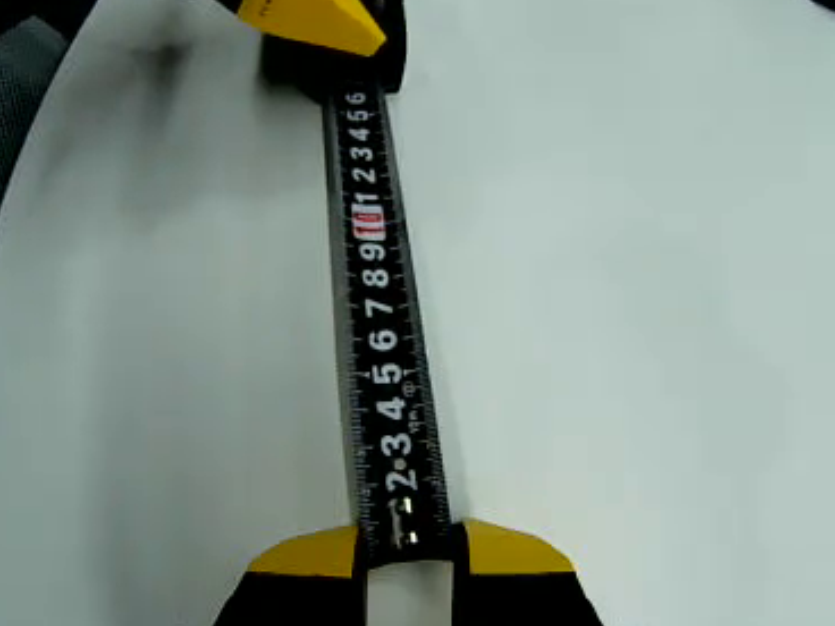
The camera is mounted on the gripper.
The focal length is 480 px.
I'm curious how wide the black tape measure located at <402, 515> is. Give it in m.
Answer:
0.021 m.
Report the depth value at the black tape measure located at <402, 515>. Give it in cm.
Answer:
10.6 cm.
